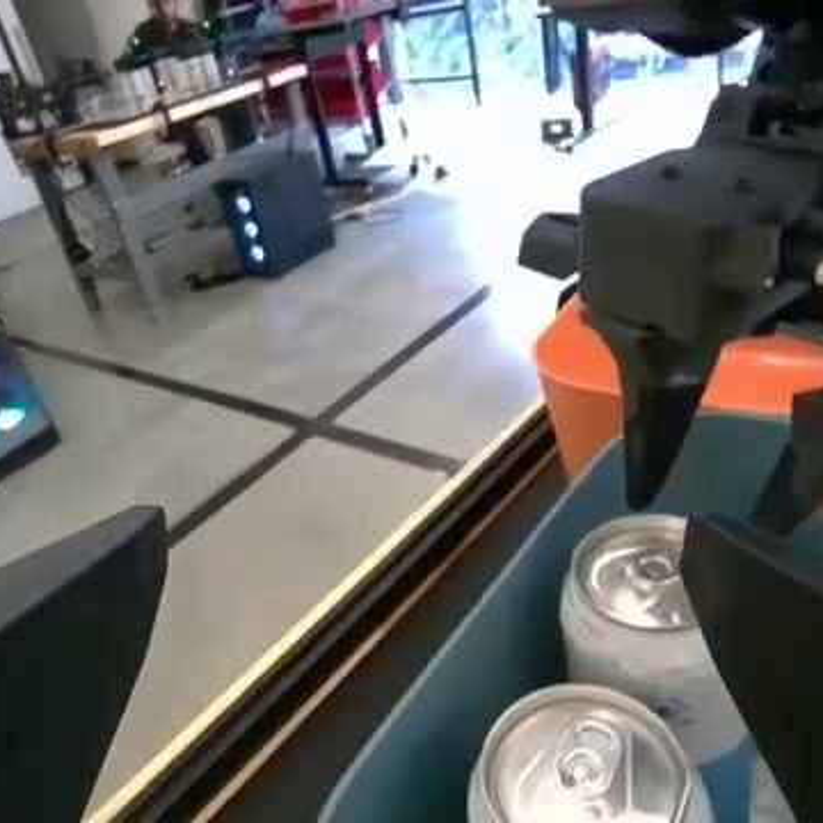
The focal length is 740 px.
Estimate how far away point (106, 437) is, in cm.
253.5
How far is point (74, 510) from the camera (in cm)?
219.7
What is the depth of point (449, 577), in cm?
45.1
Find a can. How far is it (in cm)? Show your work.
Location: (579, 762)
Edge pixels: (481, 753), (682, 753)
Span in the image = 682 - 481 = 201 px
Physical span: about 5.4 cm
Depth = focal length * physical span / span in the image = 740 * 5.4 / 201 = 19.9 cm
